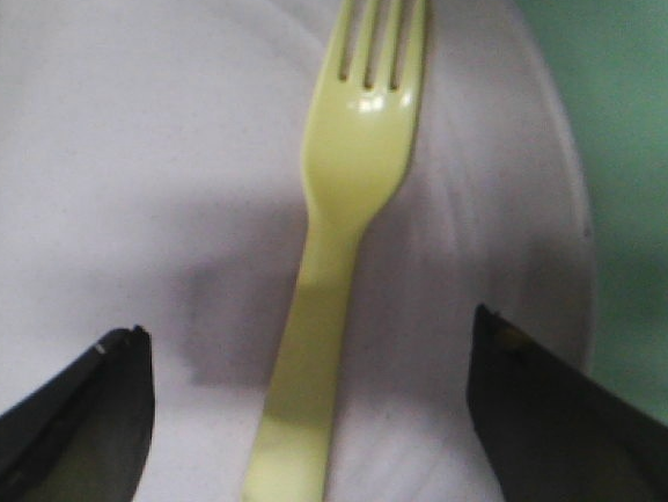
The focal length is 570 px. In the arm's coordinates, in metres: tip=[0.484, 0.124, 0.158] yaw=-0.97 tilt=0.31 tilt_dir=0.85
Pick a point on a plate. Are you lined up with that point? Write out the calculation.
Plate: pixel (116, 182)
Where the gripper would land: (316, 338)
Gap right in the picture ≈ -0.049 m
Gap up in the picture ≈ 0.038 m
Picture right, in the arm's axes = (cos(yaw), sin(yaw)) = (cos(-0.97), sin(-0.97)) = (0.565, -0.825)
Picture up, in the arm's axes = (-sin(yaw), cos(yaw)) = (0.825, 0.565)
Move = gap right · picture right + gap up · picture up = -0.049 · (0.565, -0.825) + 0.038 · (0.825, 0.565) = (0.004, 0.062) m
Goal = tip + move = (0.484, 0.124) + (0.004, 0.062) = (0.488, 0.186) m
Distance to move = √(0.004² + 0.062²) = 0.062 m
Lined up (within 0.02 m)? 0.062 ≥ 0.02, so no
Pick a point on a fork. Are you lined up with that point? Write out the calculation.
Fork: pixel (362, 118)
Where the gripper would land: (316, 338)
Gap right in the picture ≈ 0.012 m
Gap up in the picture ≈ 0.051 m
Picture right, in the arm's axes = (cos(yaw), sin(yaw)) = (cos(-0.97), sin(-0.97)) = (0.565, -0.825)
Picture up, in the arm's axes = (-sin(yaw), cos(yaw)) = (0.825, 0.565)
Move = gap right · picture right + gap up · picture up = 0.012 · (0.565, -0.825) + 0.051 · (0.825, 0.565) = (0.049, 0.019) m
Goal = tip + move = (0.484, 0.124) + (0.049, 0.019) = (0.533, 0.143) m
Distance to move = √(0.049² + 0.019²) = 0.053 m
Lined up (within 0.02 m)? 0.053 ≥ 0.02, so no
